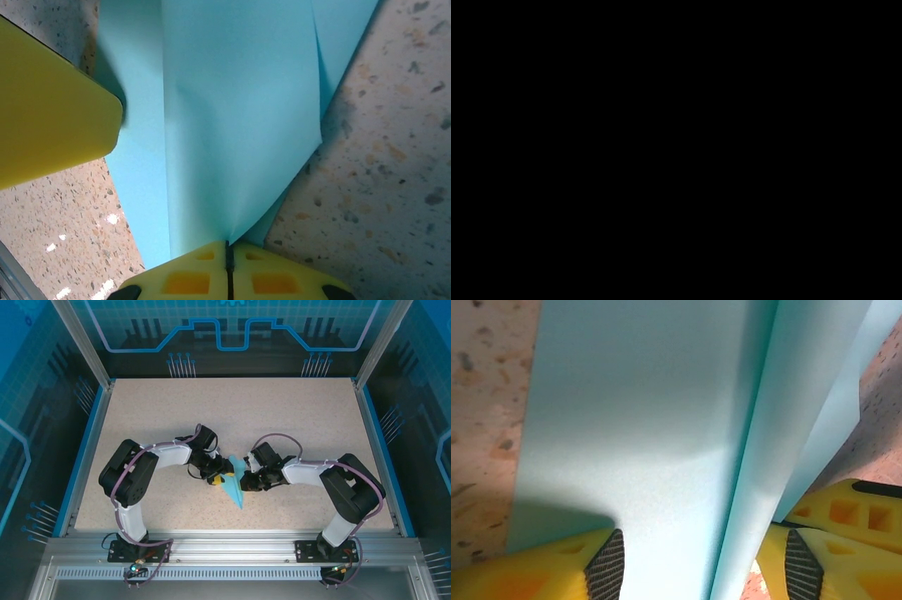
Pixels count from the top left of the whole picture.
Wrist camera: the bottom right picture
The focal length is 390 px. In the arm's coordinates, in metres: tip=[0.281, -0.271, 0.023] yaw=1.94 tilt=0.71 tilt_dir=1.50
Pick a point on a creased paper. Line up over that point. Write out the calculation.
Creased paper: pixel (667, 383)
Where the gripper would land: (673, 510)
Error right in the picture ≈ 0.001 m
Error up in the picture ≈ 0.041 m
Picture right, in the arm's axes = (cos(yaw), sin(yaw)) = (cos(1.94), sin(1.94)) = (-0.361, 0.933)
Picture up, in the arm's axes = (-sin(yaw), cos(yaw)) = (-0.933, -0.361)
Move = error right × picture right + error up × picture up = 0.001 × (-0.361, 0.933) + 0.041 × (-0.933, -0.361) = (-0.039, -0.014) m
Goal = tip + move = (0.281, -0.271) + (-0.039, -0.014) = (0.242, -0.285) m
Length of the move = √((-0.039)² + (-0.014)²) = 0.041 m
Lined up already (within 0.02 m)? 0.041 ≥ 0.02, so no
